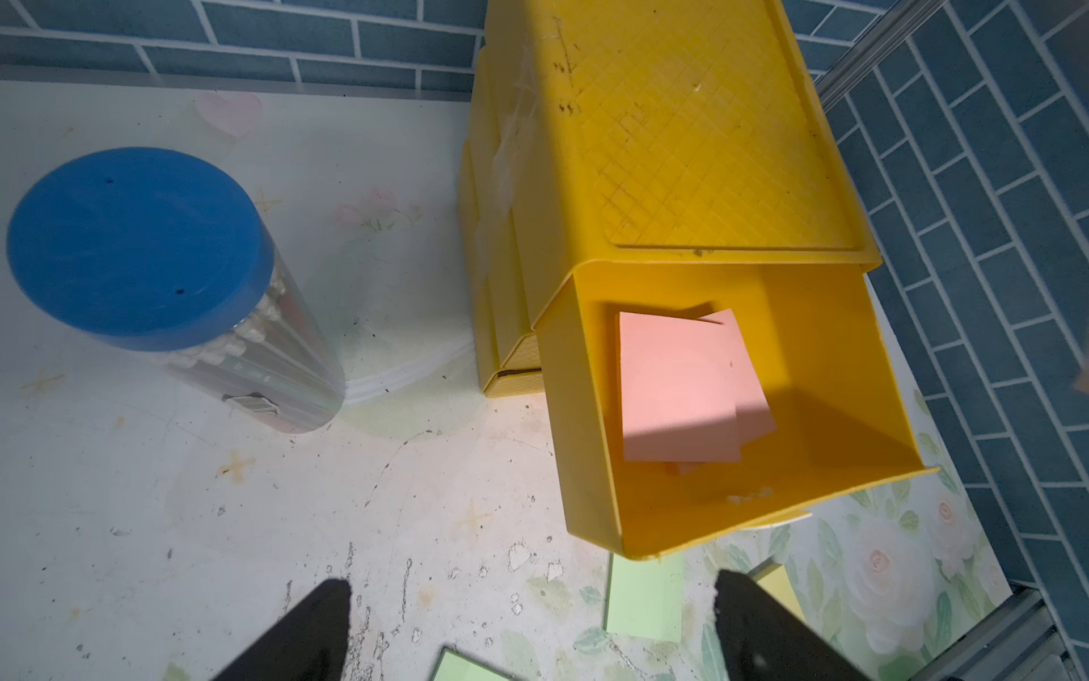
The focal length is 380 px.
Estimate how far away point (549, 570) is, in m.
0.332
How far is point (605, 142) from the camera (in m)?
0.174
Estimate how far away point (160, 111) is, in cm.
33.9
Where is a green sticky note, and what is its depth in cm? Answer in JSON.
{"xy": [644, 583], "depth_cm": 35.2}
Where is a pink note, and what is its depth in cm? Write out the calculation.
Position in the image: (678, 415)
Edge pixels: (678, 318), (681, 461)
Apparent size = sqrt((681 - 678)^2 + (461 - 318)^2) = 143 px
True size: about 7.6 cm
Distance = focal length * true size / apparent size = 380 * 7.6 / 143 = 20.2 cm
